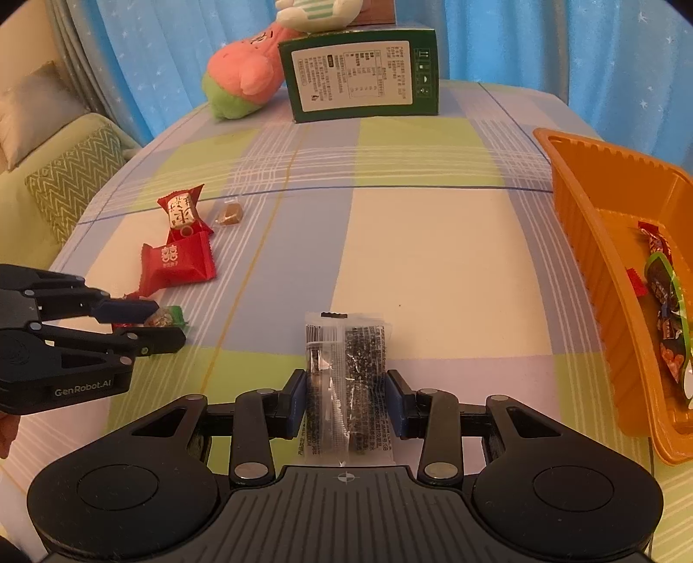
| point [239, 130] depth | 43cm |
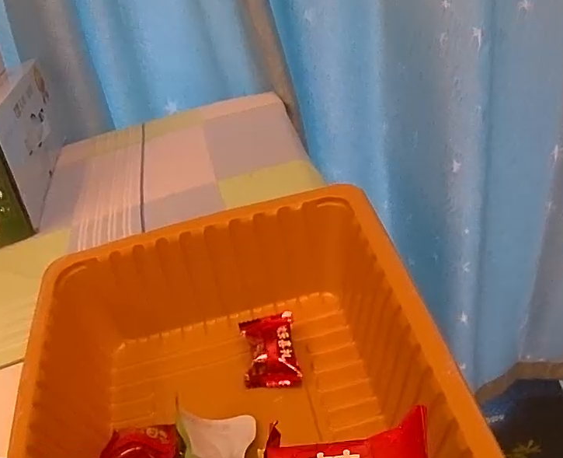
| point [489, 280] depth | 96cm |
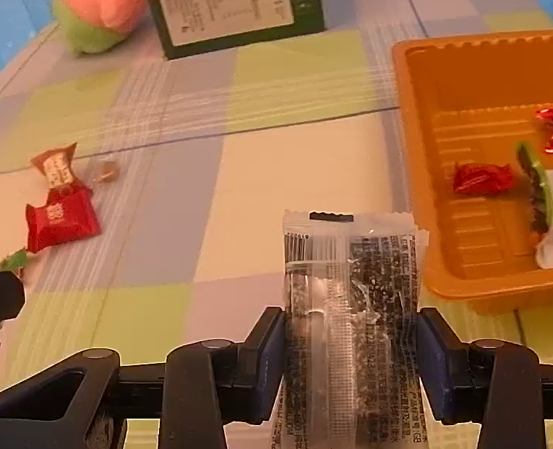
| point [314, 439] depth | 13cm |
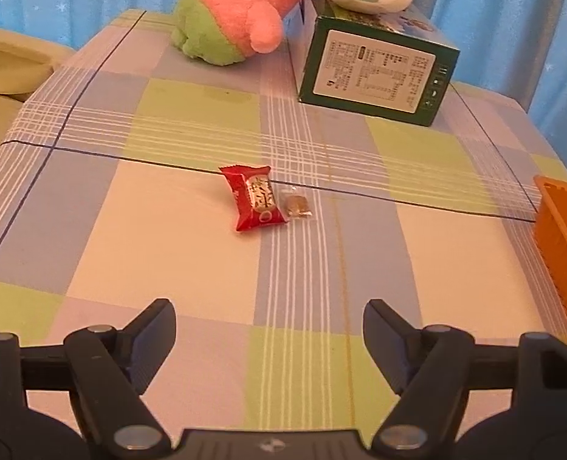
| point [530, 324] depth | 40cm |
